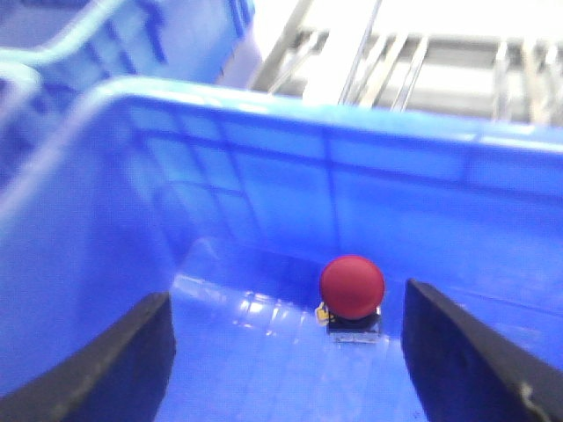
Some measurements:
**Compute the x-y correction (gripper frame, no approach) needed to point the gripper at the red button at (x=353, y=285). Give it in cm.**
right: 4.0, down: 6.0

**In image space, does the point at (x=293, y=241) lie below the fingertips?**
No

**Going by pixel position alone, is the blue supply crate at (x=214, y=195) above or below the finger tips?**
Above

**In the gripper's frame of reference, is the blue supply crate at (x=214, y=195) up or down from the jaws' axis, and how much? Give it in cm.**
down: 3.3

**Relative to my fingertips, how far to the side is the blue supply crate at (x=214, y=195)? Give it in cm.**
left: 4.9

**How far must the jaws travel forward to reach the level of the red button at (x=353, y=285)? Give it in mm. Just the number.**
115

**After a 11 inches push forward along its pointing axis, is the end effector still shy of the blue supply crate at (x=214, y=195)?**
No

